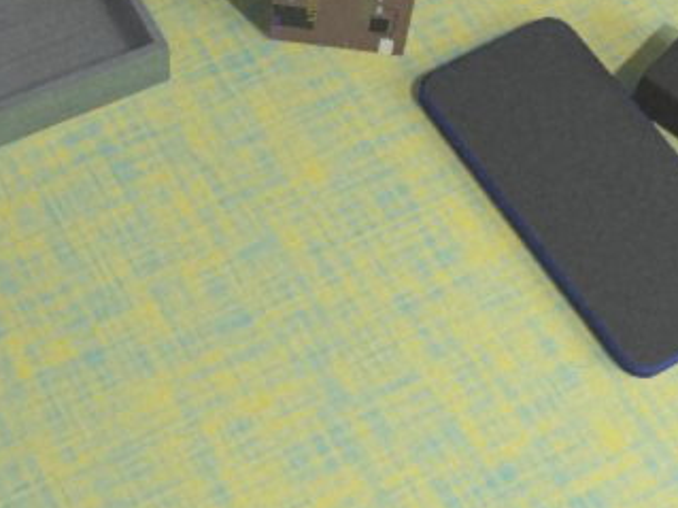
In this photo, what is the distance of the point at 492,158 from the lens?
630mm

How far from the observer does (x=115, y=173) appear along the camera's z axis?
0.622 meters

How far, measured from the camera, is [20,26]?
64.9cm

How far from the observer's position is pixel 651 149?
25.15 inches

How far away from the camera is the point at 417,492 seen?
0.567 meters
